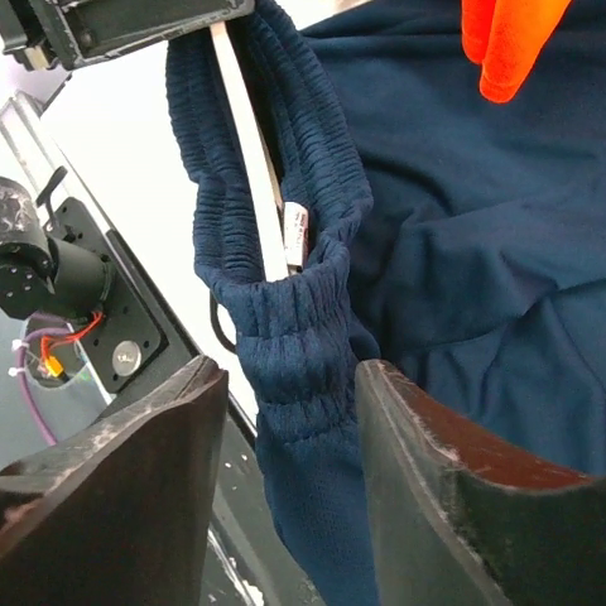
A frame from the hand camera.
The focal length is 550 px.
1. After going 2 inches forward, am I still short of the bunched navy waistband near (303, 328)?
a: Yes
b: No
b
